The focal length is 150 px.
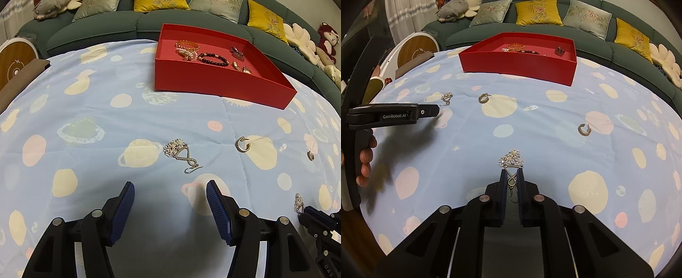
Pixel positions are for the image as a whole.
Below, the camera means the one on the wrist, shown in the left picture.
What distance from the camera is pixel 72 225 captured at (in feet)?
0.206

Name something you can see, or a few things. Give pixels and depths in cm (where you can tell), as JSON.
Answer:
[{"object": "flower-cluster drop earring", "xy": [180, 152], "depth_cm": 14.6}, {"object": "small hoop earring", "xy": [243, 143]}, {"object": "blue planet-print cloth", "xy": [99, 121], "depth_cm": 16.1}]

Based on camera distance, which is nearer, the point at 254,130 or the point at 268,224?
the point at 268,224

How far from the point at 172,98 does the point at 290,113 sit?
0.759ft

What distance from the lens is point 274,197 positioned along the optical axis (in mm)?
123

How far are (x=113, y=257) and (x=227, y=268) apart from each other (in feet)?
0.330

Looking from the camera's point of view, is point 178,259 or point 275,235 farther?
point 178,259

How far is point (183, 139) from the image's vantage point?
15.6cm

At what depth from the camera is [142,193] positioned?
0.120 meters

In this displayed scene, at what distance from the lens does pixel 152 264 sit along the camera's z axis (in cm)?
8.6

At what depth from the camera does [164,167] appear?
0.447 feet

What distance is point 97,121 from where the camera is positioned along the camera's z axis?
6.38 inches

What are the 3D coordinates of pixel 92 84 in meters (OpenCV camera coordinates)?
(-0.118, -0.085, 0.191)

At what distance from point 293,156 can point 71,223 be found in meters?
0.260

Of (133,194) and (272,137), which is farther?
(272,137)

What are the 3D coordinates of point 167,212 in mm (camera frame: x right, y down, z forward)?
(-2, 61, 113)

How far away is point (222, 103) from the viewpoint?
193 millimetres

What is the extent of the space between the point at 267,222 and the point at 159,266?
0.090 m
